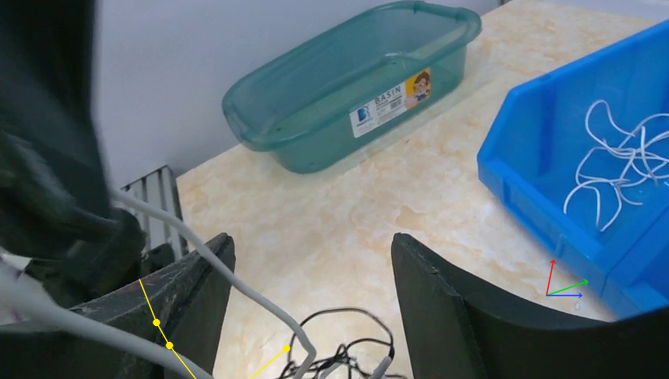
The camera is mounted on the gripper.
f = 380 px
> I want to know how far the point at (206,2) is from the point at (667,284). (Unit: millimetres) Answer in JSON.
{"answer_mm": 610}
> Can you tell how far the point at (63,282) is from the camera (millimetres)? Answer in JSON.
{"answer_mm": 298}
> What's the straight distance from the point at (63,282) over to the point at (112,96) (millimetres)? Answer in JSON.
{"answer_mm": 362}
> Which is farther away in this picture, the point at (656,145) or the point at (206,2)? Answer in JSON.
{"answer": "point at (206,2)"}
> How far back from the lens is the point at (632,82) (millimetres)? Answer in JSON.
{"answer_mm": 351}
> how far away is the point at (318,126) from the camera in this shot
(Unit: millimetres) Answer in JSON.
{"answer_mm": 445}
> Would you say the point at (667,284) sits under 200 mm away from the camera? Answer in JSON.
{"answer": false}
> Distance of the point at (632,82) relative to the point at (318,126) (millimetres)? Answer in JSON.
{"answer_mm": 308}
